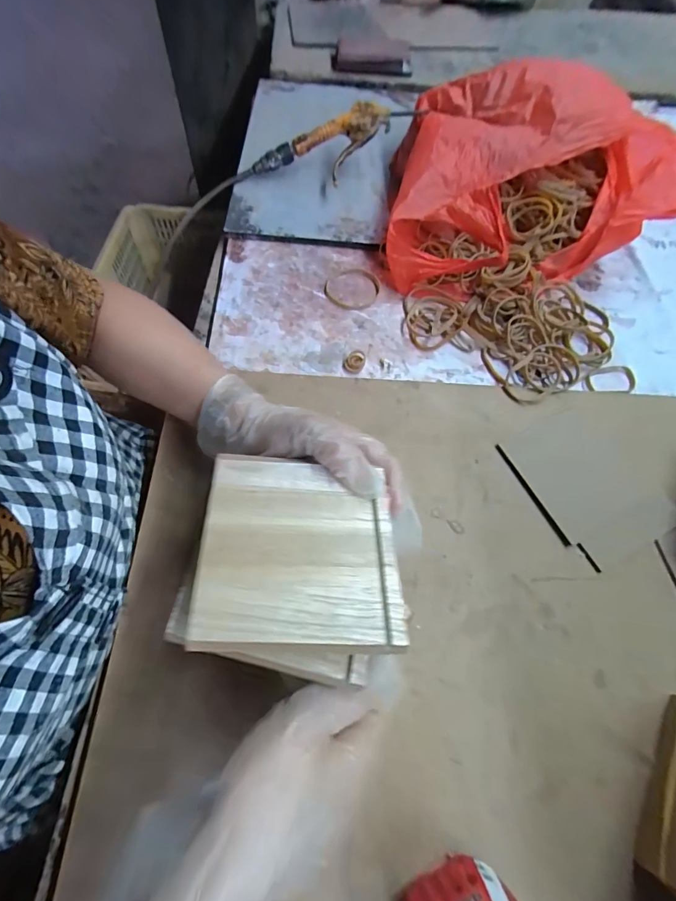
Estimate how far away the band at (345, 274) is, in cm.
46.7
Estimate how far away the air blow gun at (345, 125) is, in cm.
52.2
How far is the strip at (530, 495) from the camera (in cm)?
35.9
